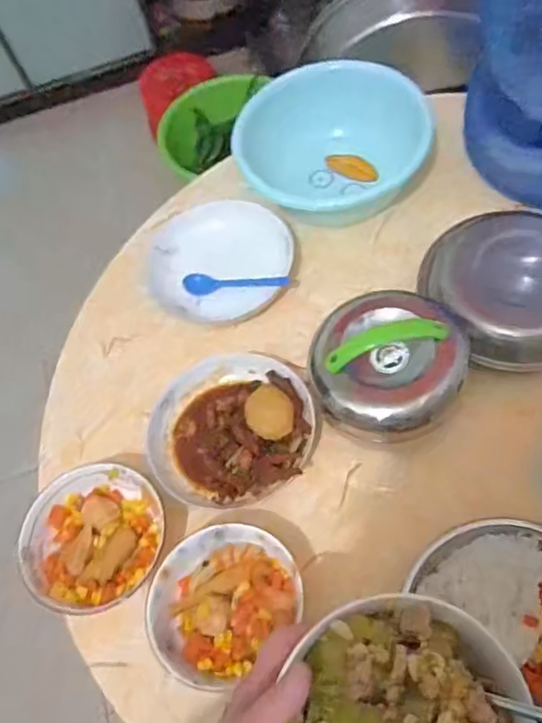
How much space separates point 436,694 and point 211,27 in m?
2.462

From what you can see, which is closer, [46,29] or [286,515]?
[286,515]

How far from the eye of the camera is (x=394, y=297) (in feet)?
1.929

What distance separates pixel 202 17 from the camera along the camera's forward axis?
2310 mm

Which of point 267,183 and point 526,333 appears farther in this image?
point 267,183

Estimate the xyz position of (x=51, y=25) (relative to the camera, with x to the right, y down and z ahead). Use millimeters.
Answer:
(-749, -1140, 2308)

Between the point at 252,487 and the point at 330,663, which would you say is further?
the point at 252,487

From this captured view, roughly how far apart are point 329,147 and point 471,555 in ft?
1.823

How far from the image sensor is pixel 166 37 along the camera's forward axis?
2.349 meters

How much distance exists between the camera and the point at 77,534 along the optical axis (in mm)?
578

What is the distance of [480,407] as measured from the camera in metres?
0.567

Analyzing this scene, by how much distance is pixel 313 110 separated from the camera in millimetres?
787

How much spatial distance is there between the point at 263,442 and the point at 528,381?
27.0cm

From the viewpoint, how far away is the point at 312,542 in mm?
544

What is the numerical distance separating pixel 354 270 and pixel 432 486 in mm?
286

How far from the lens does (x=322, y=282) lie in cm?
71.4

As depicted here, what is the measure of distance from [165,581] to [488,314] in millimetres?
423

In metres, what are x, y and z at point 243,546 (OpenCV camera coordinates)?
(-0.026, 0.175, 0.530)

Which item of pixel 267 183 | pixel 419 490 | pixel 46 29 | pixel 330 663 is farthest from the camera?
pixel 46 29

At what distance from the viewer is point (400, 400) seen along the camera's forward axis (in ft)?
1.727

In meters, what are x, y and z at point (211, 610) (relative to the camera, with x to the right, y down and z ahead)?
(-0.053, 0.222, 0.494)

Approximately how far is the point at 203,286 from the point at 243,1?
1921mm

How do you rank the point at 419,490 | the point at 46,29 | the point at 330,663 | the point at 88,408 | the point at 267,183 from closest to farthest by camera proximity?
the point at 330,663
the point at 419,490
the point at 88,408
the point at 267,183
the point at 46,29
